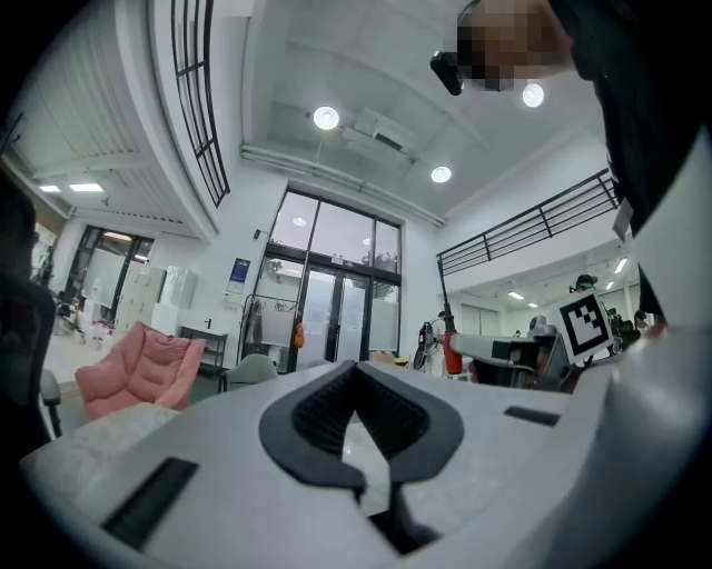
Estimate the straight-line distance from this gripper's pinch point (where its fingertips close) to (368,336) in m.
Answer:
4.065

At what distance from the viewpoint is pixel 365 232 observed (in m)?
4.687

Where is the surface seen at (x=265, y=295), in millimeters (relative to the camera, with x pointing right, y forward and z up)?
(-1813, 3182, -267)

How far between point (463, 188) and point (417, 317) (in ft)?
13.766

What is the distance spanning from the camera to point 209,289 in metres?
2.513

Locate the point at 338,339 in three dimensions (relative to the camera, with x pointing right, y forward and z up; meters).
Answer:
(-0.356, 3.669, -1.302)

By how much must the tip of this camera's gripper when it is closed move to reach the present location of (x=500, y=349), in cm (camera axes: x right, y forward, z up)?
(15.3, 3.5, -2.2)

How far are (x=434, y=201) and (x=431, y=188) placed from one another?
0.578 m

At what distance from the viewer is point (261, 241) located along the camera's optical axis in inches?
123.03

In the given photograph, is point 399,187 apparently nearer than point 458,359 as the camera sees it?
No

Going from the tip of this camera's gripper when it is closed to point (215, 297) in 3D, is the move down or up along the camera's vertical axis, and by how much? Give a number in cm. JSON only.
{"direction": "down", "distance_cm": 22.5}

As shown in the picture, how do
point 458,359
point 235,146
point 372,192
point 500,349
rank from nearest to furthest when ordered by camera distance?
point 500,349
point 458,359
point 235,146
point 372,192

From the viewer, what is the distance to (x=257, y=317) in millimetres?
2878

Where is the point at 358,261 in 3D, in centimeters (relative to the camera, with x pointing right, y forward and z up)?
(11.0, 433.3, 52.9)

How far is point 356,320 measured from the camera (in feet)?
12.979

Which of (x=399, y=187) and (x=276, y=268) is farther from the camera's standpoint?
(x=399, y=187)

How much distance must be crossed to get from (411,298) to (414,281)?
51.4 cm

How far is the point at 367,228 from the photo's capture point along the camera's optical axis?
4.766 m

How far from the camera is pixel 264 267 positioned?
3292 millimetres

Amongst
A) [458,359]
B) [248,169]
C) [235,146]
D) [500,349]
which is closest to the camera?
[500,349]

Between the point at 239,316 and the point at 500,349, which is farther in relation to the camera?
the point at 239,316

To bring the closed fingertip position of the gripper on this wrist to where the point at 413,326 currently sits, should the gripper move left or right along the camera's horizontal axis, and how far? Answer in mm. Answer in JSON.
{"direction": "right", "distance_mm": 1540}

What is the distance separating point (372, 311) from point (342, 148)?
4330 mm

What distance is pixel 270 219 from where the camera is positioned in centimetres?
330.2

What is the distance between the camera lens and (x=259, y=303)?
2.964 meters

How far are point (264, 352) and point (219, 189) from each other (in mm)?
3421

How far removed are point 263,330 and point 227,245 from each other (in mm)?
1821
